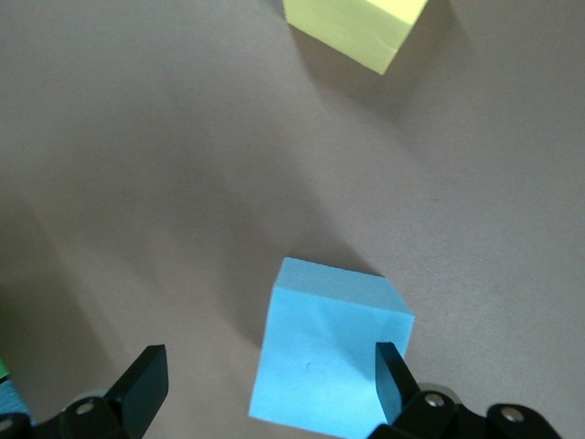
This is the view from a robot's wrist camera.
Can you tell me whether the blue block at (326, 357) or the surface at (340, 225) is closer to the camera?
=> It looks like the blue block at (326, 357) is nearer.
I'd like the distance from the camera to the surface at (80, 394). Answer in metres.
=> About 0.220 m from the camera.
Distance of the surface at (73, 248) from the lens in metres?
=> It's roughly 0.211 m from the lens.
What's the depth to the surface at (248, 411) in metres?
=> It's about 0.215 m away.
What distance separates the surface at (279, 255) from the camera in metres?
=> I'd estimate 0.204 m.
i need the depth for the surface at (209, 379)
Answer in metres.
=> It's 0.214 m away.
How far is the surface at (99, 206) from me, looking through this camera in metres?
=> It's about 0.208 m away.
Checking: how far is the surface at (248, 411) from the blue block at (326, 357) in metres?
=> ~0.098 m
